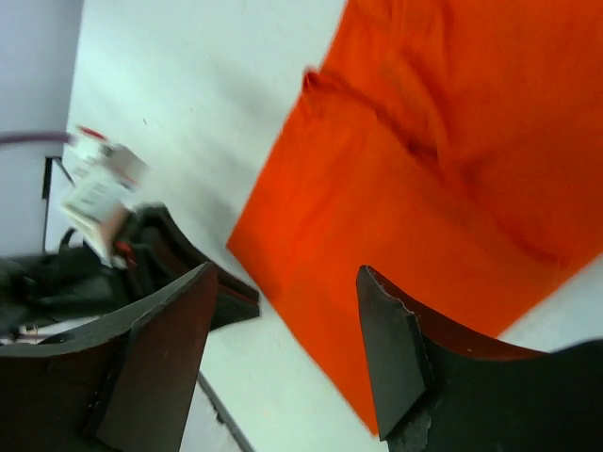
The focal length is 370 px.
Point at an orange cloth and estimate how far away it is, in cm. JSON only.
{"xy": [436, 159], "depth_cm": 23.4}
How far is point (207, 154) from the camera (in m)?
0.401
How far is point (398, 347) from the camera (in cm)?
9.1
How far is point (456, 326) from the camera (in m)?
0.085
